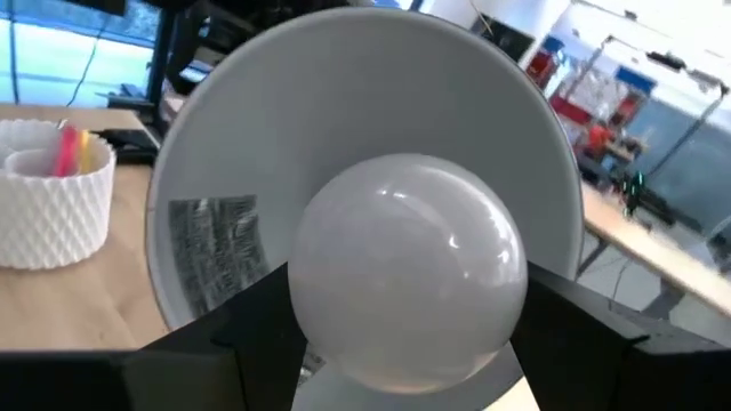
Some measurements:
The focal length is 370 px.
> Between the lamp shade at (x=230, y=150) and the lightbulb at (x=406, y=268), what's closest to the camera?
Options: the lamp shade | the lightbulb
the lightbulb
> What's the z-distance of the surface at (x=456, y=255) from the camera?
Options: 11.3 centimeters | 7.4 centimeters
7.4 centimeters
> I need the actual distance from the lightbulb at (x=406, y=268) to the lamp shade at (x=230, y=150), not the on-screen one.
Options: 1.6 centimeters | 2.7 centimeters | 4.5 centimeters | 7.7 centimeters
7.7 centimeters
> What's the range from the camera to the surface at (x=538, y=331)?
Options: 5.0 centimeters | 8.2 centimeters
8.2 centimeters
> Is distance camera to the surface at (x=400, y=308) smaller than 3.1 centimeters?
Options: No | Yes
No
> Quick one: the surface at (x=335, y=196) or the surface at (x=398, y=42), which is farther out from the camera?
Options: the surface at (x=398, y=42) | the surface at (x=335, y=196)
the surface at (x=398, y=42)
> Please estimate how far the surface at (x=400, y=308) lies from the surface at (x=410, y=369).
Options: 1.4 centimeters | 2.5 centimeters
1.4 centimeters
